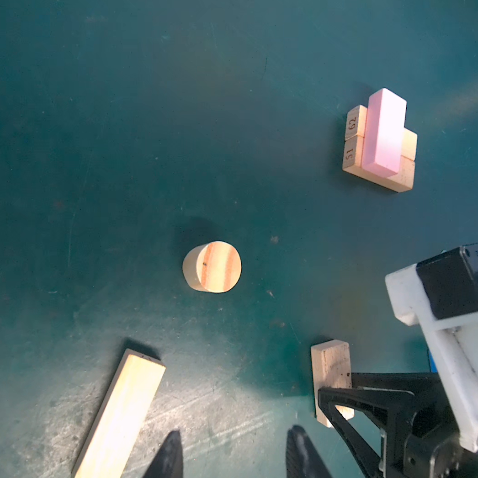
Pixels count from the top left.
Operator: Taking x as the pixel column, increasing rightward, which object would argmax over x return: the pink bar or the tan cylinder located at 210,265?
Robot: the pink bar
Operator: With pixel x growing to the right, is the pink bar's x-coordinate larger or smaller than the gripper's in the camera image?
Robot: larger
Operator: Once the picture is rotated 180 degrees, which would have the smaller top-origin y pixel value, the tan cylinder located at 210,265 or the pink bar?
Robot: the tan cylinder
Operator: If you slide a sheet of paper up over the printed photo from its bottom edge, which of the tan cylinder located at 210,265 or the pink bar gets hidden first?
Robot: the tan cylinder
